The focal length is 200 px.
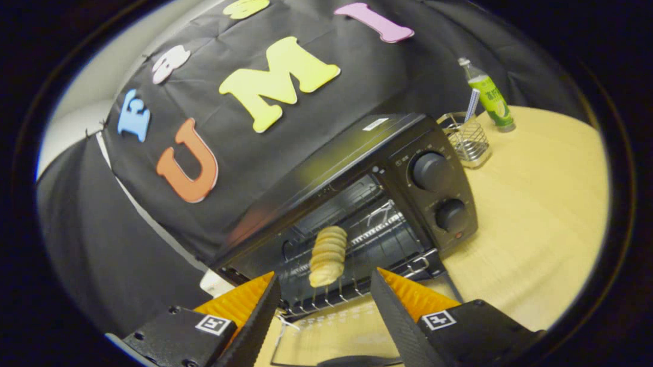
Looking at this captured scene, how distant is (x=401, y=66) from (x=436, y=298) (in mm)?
659

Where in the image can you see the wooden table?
(535, 230)

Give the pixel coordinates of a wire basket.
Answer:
(468, 140)

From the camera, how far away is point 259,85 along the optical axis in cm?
56.2

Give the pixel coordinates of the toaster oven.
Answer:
(356, 206)

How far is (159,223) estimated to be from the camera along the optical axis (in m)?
0.683

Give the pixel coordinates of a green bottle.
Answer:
(489, 99)

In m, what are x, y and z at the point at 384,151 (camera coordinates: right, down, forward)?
(0.046, -0.029, 0.149)

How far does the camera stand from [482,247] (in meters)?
0.174

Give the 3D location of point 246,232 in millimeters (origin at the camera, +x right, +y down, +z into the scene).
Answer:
(-91, 62, 204)

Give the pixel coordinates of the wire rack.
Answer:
[350, 260]

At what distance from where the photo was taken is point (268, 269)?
0.275 meters

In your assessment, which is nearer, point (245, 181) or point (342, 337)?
point (342, 337)

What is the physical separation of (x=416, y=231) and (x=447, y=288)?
96mm

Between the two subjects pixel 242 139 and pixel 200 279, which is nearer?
pixel 242 139

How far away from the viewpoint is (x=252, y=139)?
58.7 centimetres

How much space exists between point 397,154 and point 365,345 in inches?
9.78

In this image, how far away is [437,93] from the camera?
1.618 ft

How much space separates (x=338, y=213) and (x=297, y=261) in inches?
5.48

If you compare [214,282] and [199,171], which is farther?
[199,171]

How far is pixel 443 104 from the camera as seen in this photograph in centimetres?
50.2

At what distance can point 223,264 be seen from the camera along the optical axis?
206 millimetres
